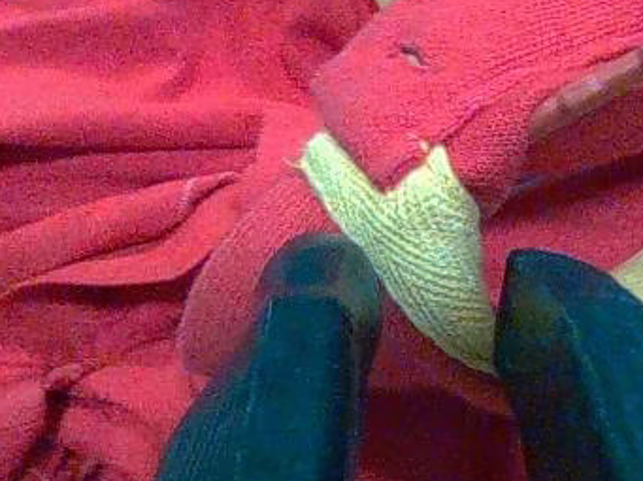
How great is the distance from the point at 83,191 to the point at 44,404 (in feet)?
0.203

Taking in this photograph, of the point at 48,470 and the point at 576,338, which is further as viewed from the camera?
the point at 48,470

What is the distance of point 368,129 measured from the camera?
0.099m

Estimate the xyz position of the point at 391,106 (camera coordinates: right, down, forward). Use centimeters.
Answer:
(0.9, -1.7, 9.8)

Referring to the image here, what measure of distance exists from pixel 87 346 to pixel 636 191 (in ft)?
0.446

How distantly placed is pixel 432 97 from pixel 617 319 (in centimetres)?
3.8

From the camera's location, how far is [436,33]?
10.0 centimetres

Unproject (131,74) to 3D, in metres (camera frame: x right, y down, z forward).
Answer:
(-0.060, -0.053, 0.242)

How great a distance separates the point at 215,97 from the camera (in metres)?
0.237

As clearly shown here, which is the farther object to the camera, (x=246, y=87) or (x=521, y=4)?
(x=246, y=87)

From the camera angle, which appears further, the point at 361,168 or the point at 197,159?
the point at 197,159

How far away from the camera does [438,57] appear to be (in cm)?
9.8

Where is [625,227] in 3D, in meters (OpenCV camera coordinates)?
(0.057, -0.002, 0.141)

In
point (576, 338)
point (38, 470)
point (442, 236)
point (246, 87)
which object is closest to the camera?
point (576, 338)

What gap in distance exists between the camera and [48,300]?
0.651 feet

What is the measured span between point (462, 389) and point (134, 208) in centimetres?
12.0

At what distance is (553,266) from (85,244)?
144 mm

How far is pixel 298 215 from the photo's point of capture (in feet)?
0.360

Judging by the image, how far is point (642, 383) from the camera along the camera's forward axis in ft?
0.211

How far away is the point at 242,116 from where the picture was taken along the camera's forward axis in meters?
0.228

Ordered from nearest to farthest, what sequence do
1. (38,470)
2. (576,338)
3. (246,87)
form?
(576,338), (38,470), (246,87)

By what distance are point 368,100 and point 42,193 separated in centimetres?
14.1

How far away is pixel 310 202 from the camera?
108 mm
